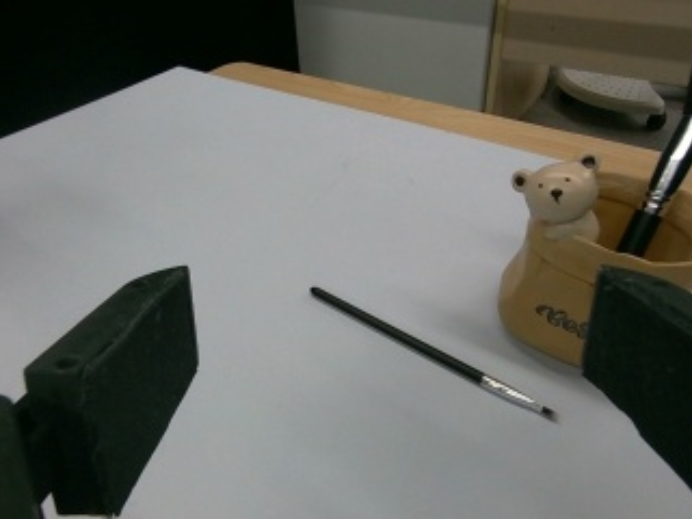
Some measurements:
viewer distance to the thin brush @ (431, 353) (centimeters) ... 25
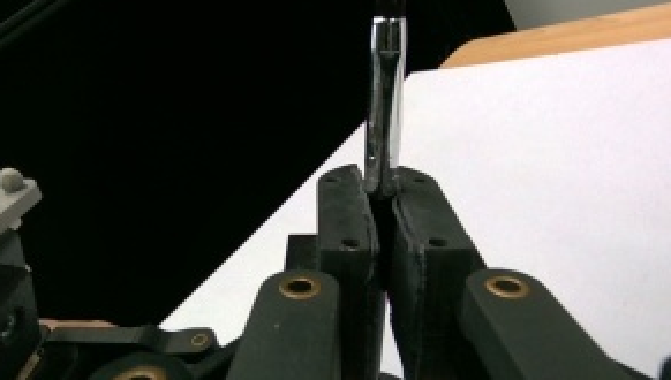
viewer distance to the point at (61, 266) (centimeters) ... 113
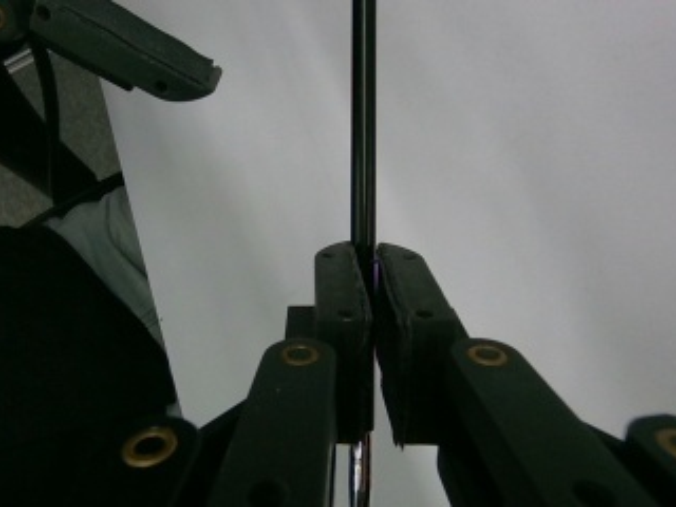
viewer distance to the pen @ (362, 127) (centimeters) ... 9
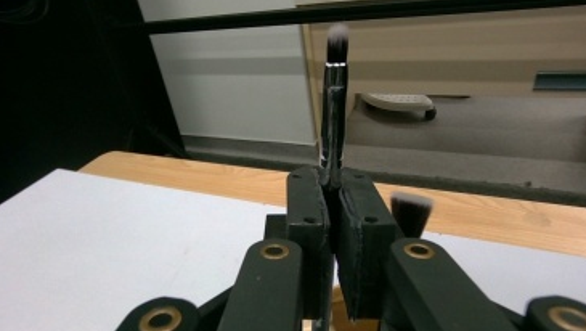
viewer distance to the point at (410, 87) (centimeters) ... 135
